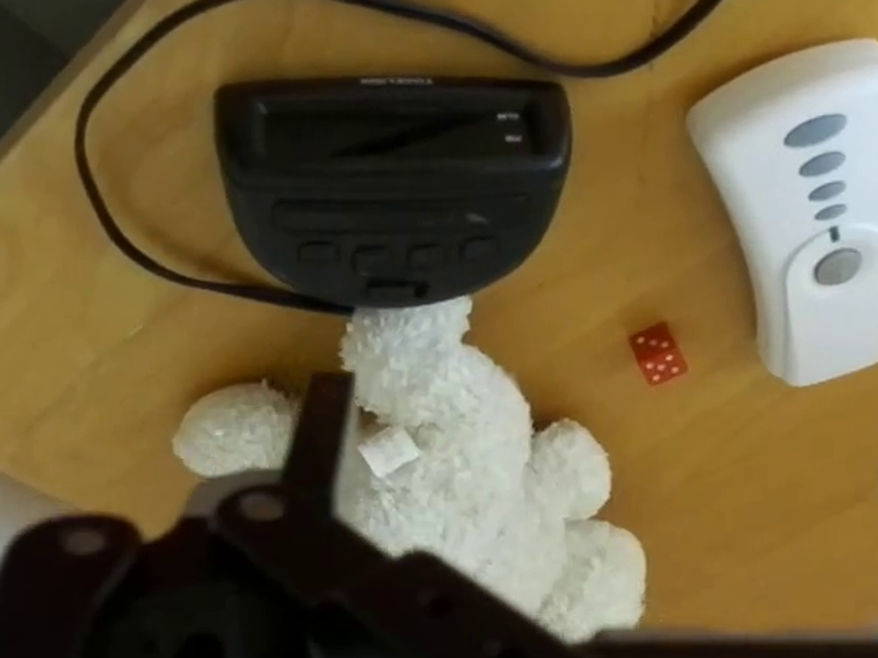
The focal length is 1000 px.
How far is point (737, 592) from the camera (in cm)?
50.9
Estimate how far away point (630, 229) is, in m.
0.34
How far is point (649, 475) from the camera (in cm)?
43.5
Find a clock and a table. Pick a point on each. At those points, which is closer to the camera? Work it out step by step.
Clock: at (392, 167), depth: about 26.3 cm
Table: at (0, 311), depth: about 33.2 cm
Comparison: 26.3 < 33.2
Closer: clock
